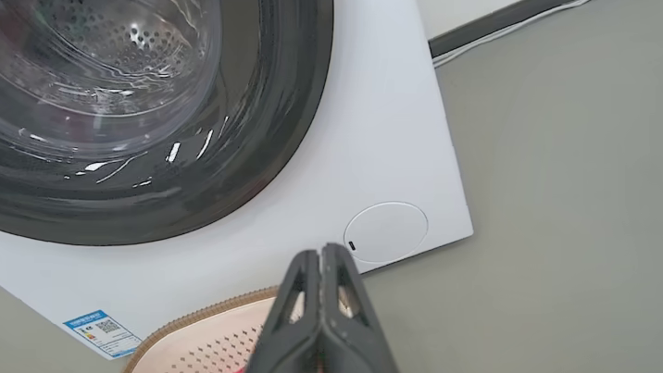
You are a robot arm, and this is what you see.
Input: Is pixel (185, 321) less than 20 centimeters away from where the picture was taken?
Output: no
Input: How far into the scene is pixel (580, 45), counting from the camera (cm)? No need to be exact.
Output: The camera is separated from pixel (580, 45) by 94 centimeters.
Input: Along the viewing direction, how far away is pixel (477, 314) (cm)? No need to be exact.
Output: Measured from the camera, pixel (477, 314) is 58 centimeters away.
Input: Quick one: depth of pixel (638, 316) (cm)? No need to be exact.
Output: Looking through the camera, pixel (638, 316) is about 51 centimeters away.
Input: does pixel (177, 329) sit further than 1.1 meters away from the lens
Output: no
